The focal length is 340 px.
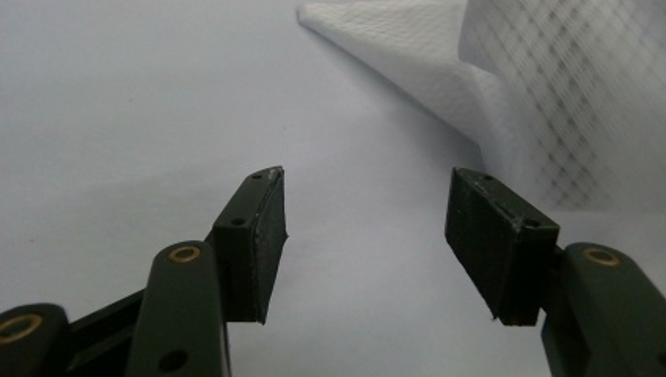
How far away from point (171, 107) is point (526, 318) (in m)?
0.16

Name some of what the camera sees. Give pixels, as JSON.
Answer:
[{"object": "mesh", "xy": [519, 87]}]

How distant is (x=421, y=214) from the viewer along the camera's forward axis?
0.601 ft

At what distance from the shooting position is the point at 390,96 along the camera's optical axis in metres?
0.21

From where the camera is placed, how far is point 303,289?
143mm

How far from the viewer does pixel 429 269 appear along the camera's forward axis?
0.17 metres

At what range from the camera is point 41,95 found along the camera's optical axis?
13.8 cm

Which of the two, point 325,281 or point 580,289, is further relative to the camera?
point 325,281

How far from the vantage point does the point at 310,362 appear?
13.2cm

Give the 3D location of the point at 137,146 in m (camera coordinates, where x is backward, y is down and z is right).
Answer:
(-0.143, -0.018, -0.082)

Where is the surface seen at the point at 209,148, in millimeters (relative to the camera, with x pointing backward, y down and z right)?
(-154, -18, -56)

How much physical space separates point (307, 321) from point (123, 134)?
10.9cm

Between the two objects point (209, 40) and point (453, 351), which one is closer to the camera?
point (453, 351)

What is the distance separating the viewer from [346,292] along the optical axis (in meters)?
0.15

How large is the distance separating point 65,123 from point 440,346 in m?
0.19

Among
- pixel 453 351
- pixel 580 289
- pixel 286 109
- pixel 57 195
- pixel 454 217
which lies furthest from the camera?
pixel 286 109

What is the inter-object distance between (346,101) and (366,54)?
44 mm

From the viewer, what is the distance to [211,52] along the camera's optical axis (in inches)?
7.03
